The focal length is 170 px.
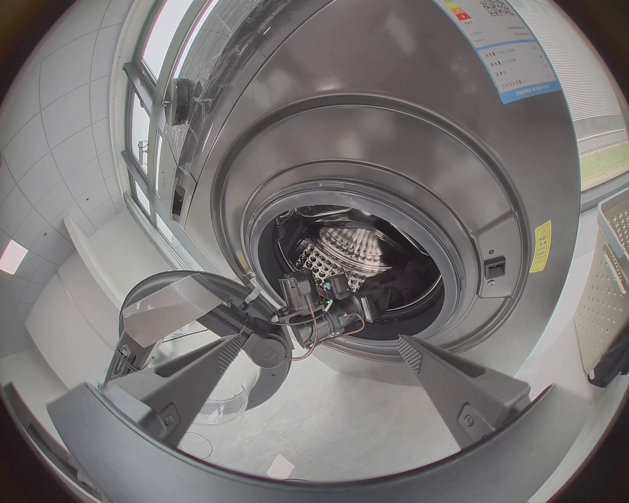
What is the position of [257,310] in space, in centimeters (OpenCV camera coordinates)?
(-12.0, 12.6, 34.0)

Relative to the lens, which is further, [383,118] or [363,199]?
[363,199]

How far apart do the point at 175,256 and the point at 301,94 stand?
356.6 centimetres

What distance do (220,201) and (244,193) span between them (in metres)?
0.053

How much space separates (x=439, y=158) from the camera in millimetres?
92

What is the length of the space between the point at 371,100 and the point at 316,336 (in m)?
0.287

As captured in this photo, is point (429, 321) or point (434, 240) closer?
point (434, 240)

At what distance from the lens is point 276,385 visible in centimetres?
38.3

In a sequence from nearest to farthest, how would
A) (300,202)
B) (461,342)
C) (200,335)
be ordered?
1. (300,202)
2. (461,342)
3. (200,335)

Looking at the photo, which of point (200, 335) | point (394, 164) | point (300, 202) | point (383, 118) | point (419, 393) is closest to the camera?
point (383, 118)

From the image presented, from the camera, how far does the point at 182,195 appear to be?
242 millimetres

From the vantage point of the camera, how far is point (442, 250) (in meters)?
0.133

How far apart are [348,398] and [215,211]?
680 mm

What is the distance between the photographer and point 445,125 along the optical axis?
74 millimetres

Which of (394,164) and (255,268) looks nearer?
(394,164)

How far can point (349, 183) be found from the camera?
133 mm

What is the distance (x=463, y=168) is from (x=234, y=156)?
20.7 cm

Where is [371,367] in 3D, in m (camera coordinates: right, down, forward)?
(0.152, 0.310, 0.387)

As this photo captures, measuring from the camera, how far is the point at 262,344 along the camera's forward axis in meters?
0.234

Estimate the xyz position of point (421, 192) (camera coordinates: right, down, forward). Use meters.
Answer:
(0.083, -0.046, 0.115)

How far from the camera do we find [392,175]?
118 millimetres

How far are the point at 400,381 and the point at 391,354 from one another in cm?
22.6

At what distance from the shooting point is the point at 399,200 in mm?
124
